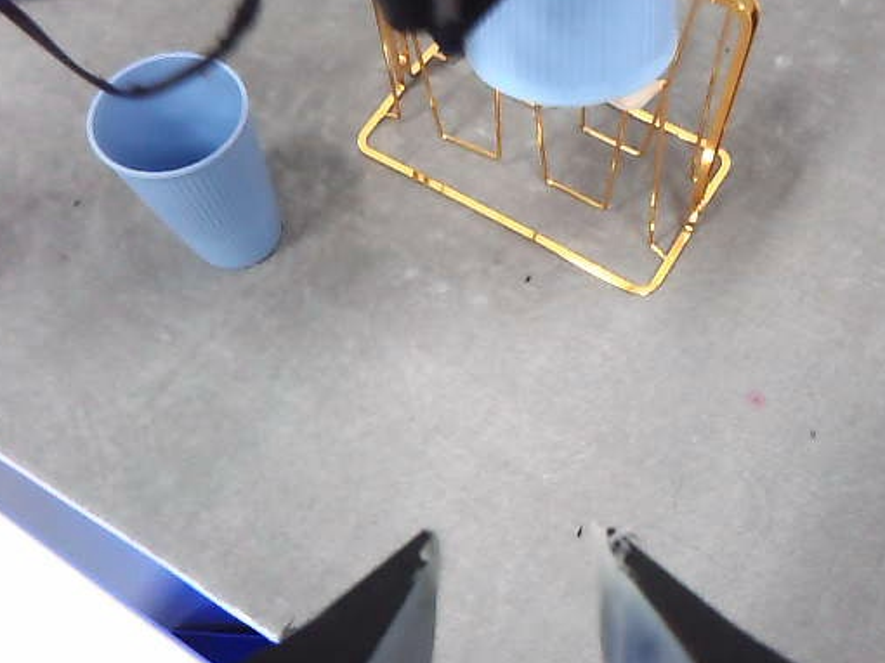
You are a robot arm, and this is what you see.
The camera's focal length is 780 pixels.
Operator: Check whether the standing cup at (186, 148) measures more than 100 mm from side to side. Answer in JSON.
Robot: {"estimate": false}
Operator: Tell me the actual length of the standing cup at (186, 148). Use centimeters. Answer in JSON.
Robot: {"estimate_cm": 9.9}
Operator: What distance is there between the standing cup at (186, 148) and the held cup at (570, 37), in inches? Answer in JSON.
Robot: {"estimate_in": 10.6}
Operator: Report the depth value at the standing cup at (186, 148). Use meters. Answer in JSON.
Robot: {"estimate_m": 0.463}
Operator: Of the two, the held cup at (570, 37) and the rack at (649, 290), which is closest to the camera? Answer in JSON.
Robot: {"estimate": "held cup"}
